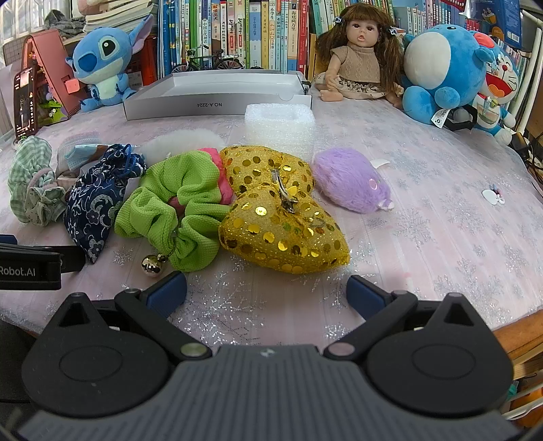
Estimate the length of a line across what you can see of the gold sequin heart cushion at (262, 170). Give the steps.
Real size ≈ 6.6 cm
Opposite edges: (225, 171), (310, 169)
Size in pixels = √((310 - 225)² + (171 - 169)²) = 85 px
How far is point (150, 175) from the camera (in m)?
0.178
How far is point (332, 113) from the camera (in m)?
0.375
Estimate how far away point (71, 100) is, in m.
0.413
